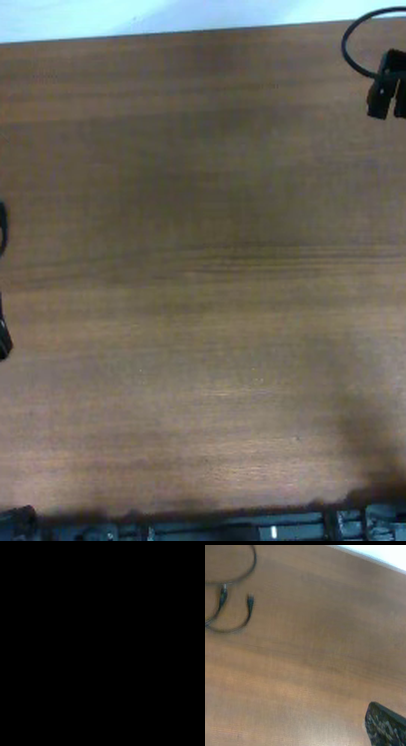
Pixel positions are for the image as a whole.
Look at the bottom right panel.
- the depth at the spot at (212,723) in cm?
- 33 centimeters
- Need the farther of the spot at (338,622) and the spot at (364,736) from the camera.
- the spot at (338,622)
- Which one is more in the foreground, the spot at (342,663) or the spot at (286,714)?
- the spot at (286,714)
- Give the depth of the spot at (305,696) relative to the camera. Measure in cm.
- 41 centimeters
